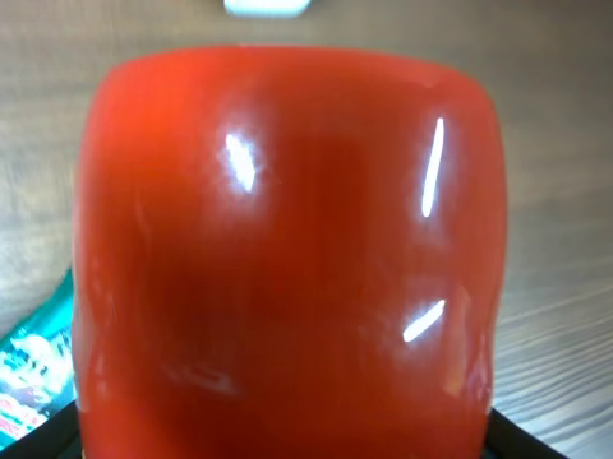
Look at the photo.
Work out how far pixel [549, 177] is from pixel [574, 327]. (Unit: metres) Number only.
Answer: 0.180
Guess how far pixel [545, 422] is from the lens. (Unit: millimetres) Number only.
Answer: 455
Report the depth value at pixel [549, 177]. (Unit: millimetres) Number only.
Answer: 530
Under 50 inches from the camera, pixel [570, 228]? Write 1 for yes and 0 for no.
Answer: 1
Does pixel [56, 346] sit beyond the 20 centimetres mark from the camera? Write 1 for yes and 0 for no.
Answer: 1
